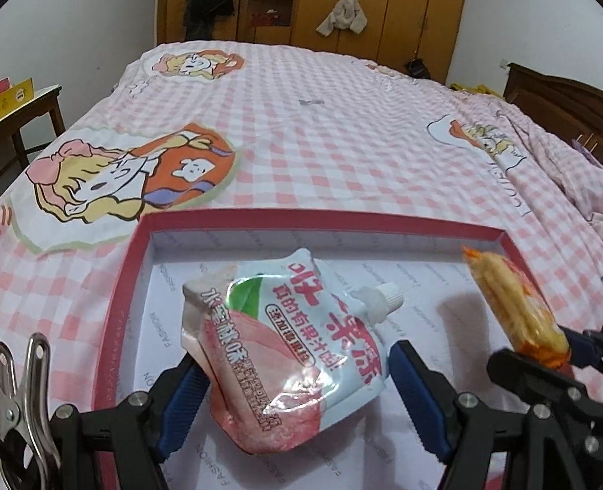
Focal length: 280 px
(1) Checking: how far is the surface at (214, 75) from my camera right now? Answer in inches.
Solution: 23.9 in
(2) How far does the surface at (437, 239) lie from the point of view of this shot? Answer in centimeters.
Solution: 19.8 cm
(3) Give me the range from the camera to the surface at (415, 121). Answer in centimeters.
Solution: 56.8 cm
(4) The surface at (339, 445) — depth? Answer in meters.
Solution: 0.107 m
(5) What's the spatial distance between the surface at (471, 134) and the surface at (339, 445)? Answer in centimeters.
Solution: 75.4 cm
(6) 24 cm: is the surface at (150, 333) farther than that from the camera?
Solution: no
